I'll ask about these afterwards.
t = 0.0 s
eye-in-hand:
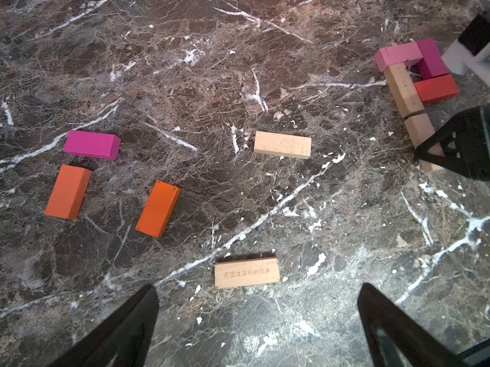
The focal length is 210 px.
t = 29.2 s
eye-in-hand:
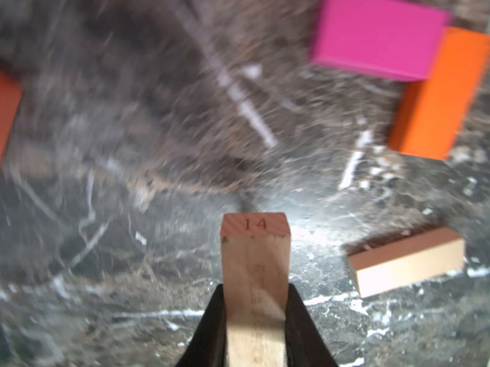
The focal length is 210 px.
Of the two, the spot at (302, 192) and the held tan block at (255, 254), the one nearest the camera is the held tan block at (255, 254).
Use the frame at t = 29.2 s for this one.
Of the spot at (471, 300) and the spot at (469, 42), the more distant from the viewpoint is the spot at (471, 300).
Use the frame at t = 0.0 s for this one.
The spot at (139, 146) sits 29.0cm from the camera.
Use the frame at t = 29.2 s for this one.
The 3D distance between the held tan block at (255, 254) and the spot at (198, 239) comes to 8.5cm.
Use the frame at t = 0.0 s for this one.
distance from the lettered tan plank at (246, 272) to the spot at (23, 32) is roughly 47.6cm
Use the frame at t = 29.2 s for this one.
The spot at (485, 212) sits 14.2cm from the camera.
